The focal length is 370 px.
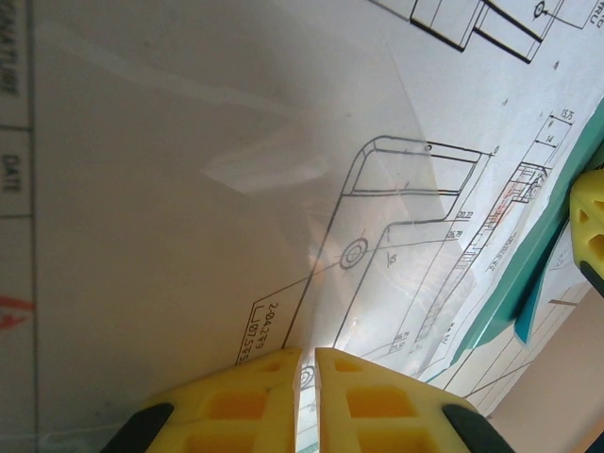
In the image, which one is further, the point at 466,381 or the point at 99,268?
the point at 466,381

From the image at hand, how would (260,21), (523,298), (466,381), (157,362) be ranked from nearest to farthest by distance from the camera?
(260,21) < (157,362) < (523,298) < (466,381)

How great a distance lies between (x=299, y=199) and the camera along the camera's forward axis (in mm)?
64

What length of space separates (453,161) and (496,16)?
1.20 inches

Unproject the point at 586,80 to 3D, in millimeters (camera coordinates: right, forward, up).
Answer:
(85, 110, 44)

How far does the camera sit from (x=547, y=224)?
0.17m

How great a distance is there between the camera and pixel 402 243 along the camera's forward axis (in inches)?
3.70

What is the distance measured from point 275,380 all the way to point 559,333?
0.65 metres

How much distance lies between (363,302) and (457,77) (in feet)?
0.19

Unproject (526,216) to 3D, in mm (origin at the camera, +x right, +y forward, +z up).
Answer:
(86, 141, 5)

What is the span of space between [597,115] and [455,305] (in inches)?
3.35

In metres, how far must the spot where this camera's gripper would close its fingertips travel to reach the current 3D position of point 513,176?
0.08

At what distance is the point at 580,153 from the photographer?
145 millimetres

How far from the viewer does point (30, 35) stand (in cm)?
3.4

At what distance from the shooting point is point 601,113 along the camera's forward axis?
0.13 metres

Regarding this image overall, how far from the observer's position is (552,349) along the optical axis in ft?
1.86

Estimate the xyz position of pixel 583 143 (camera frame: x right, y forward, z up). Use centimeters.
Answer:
(10.7, 14.0, 3.2)

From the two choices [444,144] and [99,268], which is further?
[444,144]

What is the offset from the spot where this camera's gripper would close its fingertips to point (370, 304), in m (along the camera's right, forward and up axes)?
(0.018, 0.008, 0.014)

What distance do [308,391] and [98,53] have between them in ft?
0.32

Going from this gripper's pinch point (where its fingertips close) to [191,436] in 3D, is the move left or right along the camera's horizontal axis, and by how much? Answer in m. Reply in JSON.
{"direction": "left", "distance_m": 0.018}

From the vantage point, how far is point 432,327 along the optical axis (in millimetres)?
143

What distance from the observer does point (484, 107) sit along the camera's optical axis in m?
0.08

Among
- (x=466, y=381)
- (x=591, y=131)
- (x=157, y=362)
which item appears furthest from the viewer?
(x=466, y=381)

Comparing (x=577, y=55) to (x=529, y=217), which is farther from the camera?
(x=529, y=217)

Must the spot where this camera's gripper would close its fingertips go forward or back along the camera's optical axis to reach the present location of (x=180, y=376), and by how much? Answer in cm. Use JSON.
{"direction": "back", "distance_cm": 2.4}

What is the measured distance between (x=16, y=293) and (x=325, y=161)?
4.7 cm
